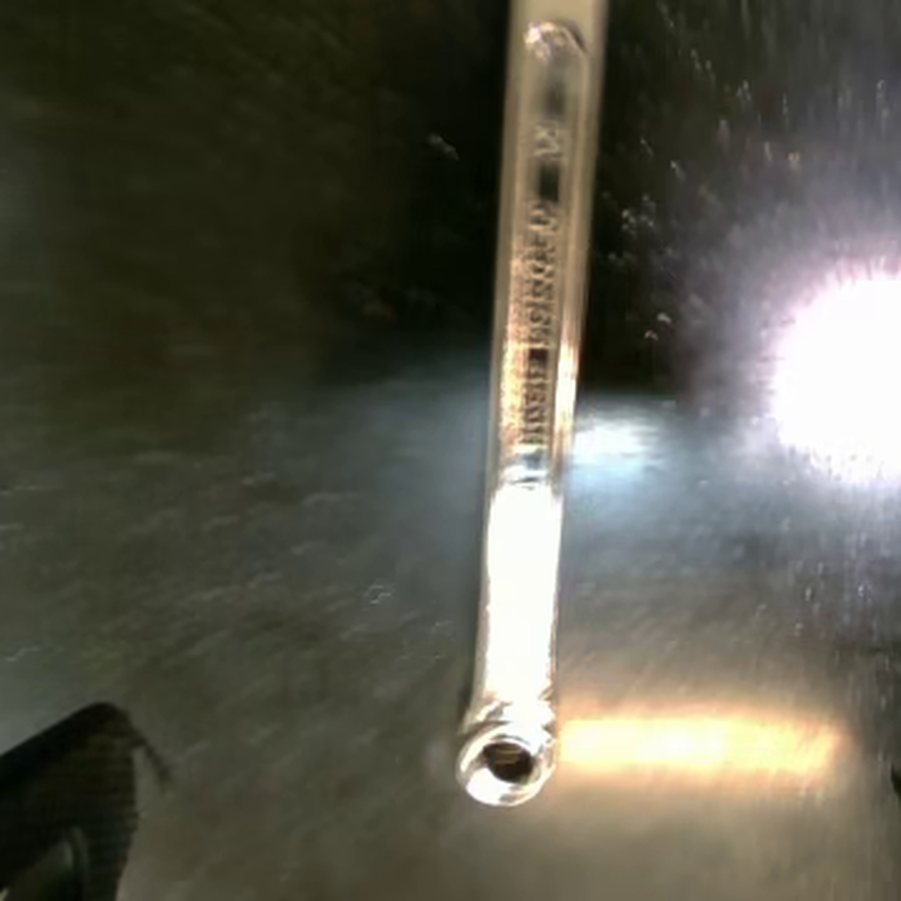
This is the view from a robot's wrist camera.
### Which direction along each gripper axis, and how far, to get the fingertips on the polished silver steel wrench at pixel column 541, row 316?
Right: 0.003 m / up: 0.036 m / forward: 0.057 m

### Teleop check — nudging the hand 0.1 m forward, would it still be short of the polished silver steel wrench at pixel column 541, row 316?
No

